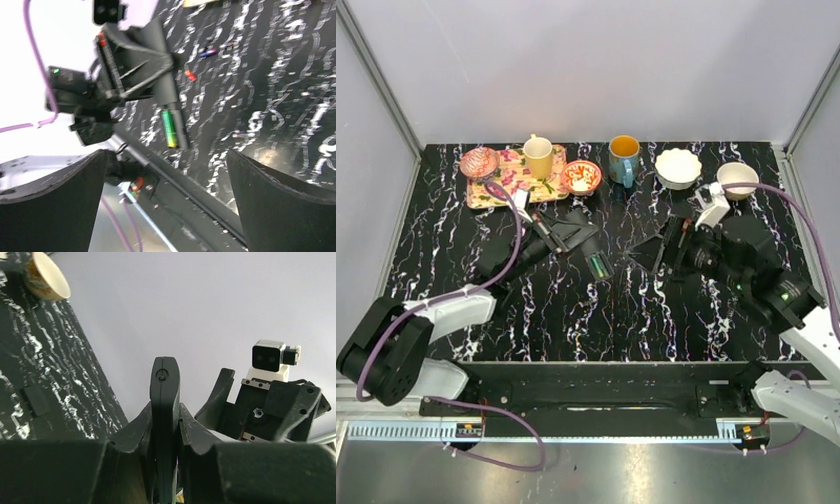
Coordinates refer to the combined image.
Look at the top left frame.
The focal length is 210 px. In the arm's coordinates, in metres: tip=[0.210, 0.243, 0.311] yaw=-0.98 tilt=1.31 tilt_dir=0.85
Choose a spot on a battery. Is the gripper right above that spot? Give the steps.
Battery: at (168, 128)
Spot straight below the gripper: (291, 178)
Gap right in the picture ≈ -0.056 m
Gap up in the picture ≈ 0.048 m
Picture right, in the arm's axes = (cos(yaw), sin(yaw)) = (cos(-0.98), sin(-0.98)) = (0.557, -0.830)
Picture up, in the arm's axes = (-sin(yaw), cos(yaw)) = (0.830, 0.557)
Move = gap right × picture right + gap up × picture up = -0.056 × (0.557, -0.830) + 0.048 × (0.830, 0.557) = (0.009, 0.073) m
Target = tip + move = (0.210, 0.243) + (0.009, 0.073) = (0.219, 0.316) m
Distance to move = √(0.009² + 0.073²) = 0.074 m
Lined up (within 0.02 m)? 0.074 ≥ 0.02, so no
